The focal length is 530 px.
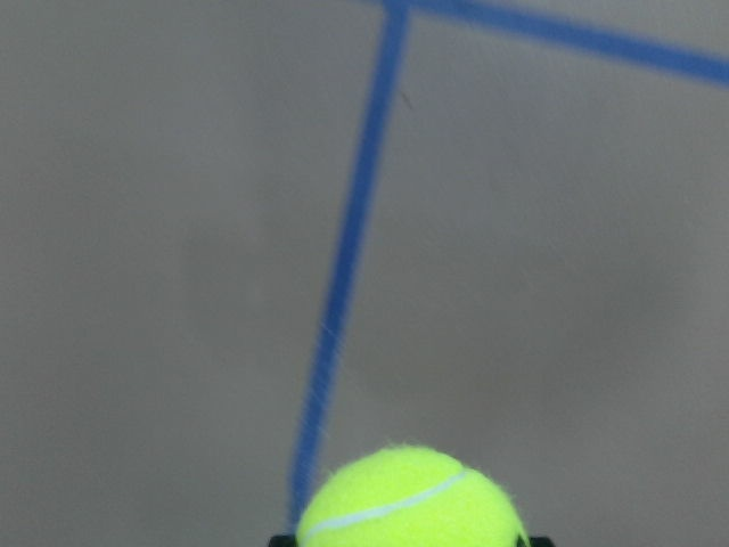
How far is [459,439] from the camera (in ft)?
0.777

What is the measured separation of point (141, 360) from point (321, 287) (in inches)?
3.54

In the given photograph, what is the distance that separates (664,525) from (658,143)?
17.0cm

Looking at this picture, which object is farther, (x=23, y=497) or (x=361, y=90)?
(x=23, y=497)

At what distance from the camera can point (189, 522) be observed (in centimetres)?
24.5

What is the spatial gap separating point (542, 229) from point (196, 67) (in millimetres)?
167

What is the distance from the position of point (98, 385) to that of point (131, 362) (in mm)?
19

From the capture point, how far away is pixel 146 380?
0.242m

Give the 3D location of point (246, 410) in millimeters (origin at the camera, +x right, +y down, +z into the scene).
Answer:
(-54, 64, 240)

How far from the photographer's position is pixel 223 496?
0.800 ft

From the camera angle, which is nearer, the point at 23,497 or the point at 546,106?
the point at 546,106

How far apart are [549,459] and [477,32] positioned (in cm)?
19.0

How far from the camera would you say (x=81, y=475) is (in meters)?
0.246

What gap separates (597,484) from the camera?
0.772 ft

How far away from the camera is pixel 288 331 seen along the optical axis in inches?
9.33

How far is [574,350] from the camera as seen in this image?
0.761 feet

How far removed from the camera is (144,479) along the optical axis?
24.5 cm

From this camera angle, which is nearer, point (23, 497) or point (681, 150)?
point (681, 150)

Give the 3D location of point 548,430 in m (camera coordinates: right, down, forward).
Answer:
(0.082, 0.071, 0.235)

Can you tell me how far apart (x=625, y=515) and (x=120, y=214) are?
0.265m

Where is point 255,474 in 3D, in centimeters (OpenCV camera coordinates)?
(-5.0, 9.4, 24.2)
